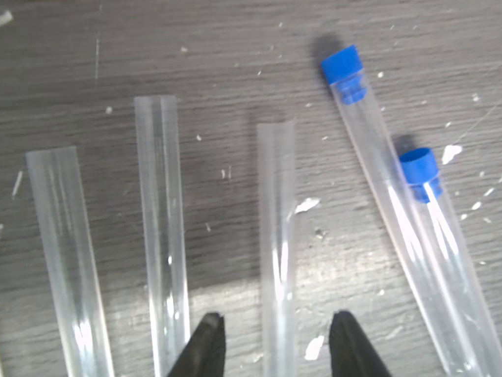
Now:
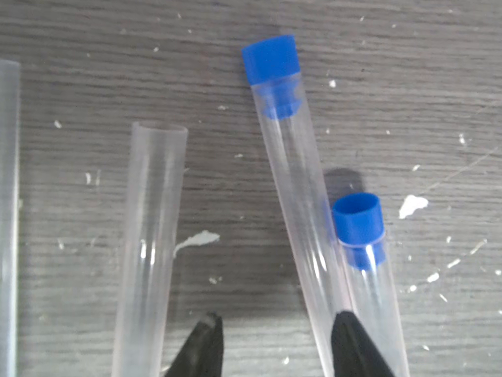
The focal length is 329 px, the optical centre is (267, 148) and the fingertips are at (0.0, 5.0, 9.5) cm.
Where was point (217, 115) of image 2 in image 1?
[306, 111]
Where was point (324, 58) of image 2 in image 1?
[371, 58]
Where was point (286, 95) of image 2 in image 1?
[356, 86]
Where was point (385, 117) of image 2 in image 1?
[420, 91]
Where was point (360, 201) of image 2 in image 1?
[416, 153]
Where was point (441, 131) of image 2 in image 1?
[460, 95]
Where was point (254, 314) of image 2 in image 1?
[352, 258]
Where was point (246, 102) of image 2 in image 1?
[324, 99]
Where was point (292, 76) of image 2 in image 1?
[358, 72]
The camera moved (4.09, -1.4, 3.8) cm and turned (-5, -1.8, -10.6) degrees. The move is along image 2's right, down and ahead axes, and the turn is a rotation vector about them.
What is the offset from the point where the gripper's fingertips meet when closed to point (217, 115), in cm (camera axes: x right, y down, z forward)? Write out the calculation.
In image 1: (306, 111)
Lens distortion: small
With the camera's turn undone = (306, 111) rotated by (5, 1.8, 10.6) degrees = (326, 90)
Shift in x = 326 - 217 = 109 px
Pixels from centre = 326 - 267 = 59 px
Depth = (focal length * move right - pixels from centre * move ahead) / shift = (329 * 4.09 - 59 * 3.8) / 109 = (1345.61 - 224.2) / 109 = 1121.41 / 109 = 10.3 cm
Right of the camera = (x - centre x) * depth / focal length = (217 - 267) * 10.3 / 329 = -1.6 cm
Down from the camera = (y - centre y) * depth / focal length = (115 - 148) * 10.3 / 329 = -1.0 cm
Offset = (right, down, depth) - fingertips = (-1.6, -1.0, 10.3) - (0.0, 5.0, 9.5) = (-1.6, -6.0, 0.8) cm
Between the fingers? no
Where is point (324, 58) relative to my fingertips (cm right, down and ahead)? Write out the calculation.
In image 1: (371, 58)
Lens distortion: small
With the camera's turn undone = (371, 58) rotated by (5, 1.8, 10.6) degrees = (403, 48)
Shift in x = 403 - 324 = 79 px
Pixels from centre = 403 - 267 = 136 px
Depth = (focal length * move right - pixels from centre * move ahead) / shift = (329 * 4.09 - 136 * 3.8) / 79 = (1345.61 - 516.8) / 79 = 828.81 / 79 = 10.5 cm
Right of the camera ≈ 1.8 cm
Down from the camera ≈ -2.7 cm
Offset = (right, down, depth) - fingertips = (1.8, -2.7, 10.5) - (0.0, 5.0, 9.5) = (1.8, -7.7, 1.0) cm
Between the fingers? no
